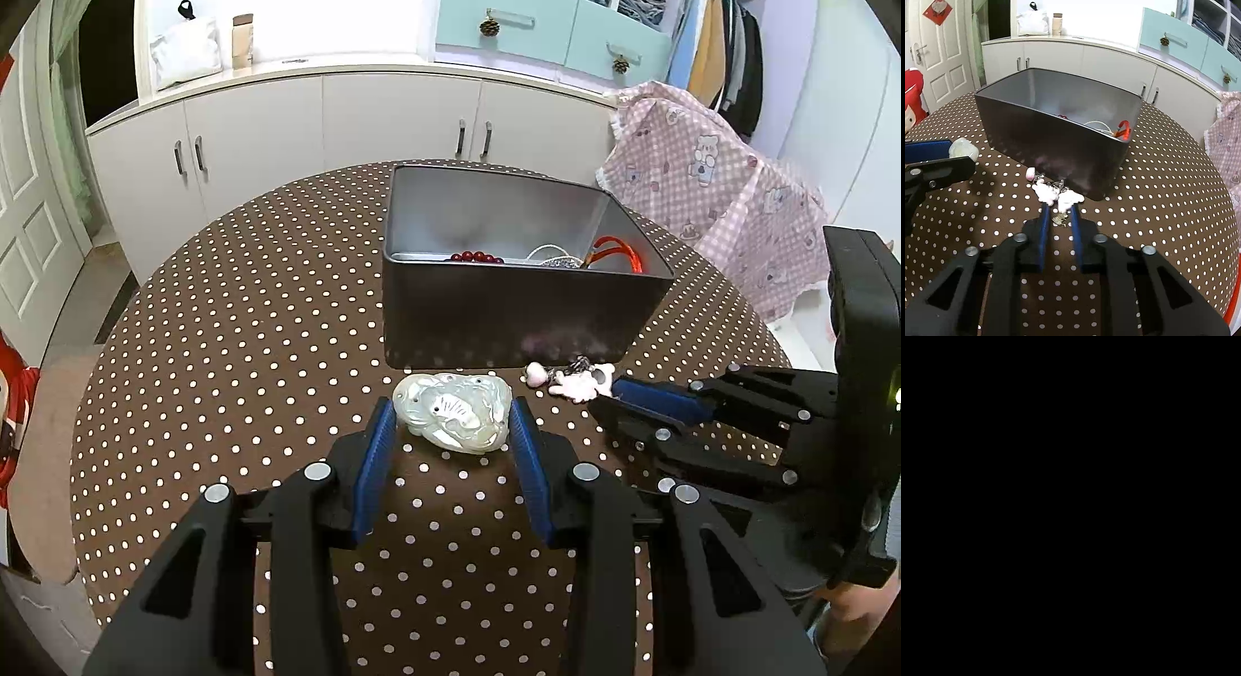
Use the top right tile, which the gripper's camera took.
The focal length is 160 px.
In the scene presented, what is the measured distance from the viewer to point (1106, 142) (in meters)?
0.092

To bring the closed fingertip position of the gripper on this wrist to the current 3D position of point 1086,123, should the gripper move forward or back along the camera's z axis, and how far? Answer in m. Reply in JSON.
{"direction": "forward", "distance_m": 0.067}

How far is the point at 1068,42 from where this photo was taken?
641mm

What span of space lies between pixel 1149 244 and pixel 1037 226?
95 millimetres

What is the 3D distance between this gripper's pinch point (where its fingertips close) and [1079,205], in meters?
0.018

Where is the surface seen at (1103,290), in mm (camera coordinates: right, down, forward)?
(14, 50, 51)

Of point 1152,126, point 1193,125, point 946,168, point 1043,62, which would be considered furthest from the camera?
point 1043,62

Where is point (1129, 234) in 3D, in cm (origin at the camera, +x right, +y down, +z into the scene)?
(4.7, 5.4, 11.8)

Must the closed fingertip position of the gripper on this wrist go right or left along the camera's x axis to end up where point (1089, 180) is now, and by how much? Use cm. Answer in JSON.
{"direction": "right", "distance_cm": 2.3}

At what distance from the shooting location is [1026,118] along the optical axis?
10.8cm

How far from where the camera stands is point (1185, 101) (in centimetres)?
61.0

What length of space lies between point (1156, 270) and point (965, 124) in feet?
0.846

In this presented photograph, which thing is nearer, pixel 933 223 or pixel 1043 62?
pixel 933 223

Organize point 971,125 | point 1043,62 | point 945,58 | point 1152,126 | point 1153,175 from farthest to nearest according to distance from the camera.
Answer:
point 945,58, point 1043,62, point 1152,126, point 971,125, point 1153,175

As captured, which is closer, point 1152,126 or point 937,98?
point 1152,126

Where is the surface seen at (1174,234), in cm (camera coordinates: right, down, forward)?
(9.7, 6.2, 11.9)

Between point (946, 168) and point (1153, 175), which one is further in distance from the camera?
point (1153, 175)

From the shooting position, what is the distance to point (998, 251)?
0.062 metres

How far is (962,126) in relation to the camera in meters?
0.185

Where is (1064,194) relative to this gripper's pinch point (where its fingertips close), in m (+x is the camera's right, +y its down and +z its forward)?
(0.003, -0.015, 0.003)

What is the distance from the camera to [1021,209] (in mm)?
122

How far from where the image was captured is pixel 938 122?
0.620 ft

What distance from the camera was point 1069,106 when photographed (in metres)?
0.189

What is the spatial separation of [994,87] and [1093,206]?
0.151 m

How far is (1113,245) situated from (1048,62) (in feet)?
3.086

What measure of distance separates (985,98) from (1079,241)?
5.09 inches

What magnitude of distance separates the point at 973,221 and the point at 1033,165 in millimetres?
75
